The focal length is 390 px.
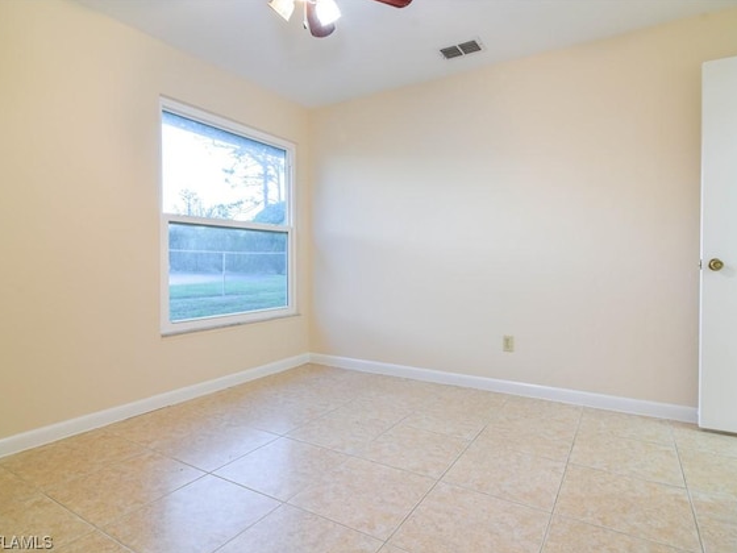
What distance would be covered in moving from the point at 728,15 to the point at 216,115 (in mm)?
3440

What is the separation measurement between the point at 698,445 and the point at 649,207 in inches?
56.1

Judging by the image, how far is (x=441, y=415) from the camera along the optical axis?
2.56 m

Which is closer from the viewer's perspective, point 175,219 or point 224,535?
point 224,535

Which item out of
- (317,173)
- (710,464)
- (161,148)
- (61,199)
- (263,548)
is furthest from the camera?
(317,173)

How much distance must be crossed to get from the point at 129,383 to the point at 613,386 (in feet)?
10.6

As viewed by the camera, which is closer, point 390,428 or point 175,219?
point 390,428

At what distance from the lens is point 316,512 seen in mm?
1565

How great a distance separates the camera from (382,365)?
3540mm

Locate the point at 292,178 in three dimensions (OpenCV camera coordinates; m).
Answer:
(-0.73, -0.95, 3.82)

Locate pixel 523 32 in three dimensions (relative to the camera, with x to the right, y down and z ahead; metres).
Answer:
(1.01, -1.60, 2.53)

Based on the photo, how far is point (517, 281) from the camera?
291 cm

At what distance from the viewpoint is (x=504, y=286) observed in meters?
2.96

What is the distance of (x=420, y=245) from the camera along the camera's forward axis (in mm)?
3330

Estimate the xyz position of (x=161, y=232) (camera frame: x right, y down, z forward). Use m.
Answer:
(-1.43, -0.31, 2.77)

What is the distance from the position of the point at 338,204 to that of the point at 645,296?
2.59 m

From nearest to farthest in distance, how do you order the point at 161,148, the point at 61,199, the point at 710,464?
the point at 710,464 → the point at 61,199 → the point at 161,148

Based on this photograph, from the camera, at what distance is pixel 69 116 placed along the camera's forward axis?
232cm

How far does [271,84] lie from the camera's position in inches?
134

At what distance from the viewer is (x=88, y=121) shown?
7.88ft

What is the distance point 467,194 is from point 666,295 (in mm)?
1509

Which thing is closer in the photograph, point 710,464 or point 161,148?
point 710,464

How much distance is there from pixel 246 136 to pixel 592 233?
9.31 feet
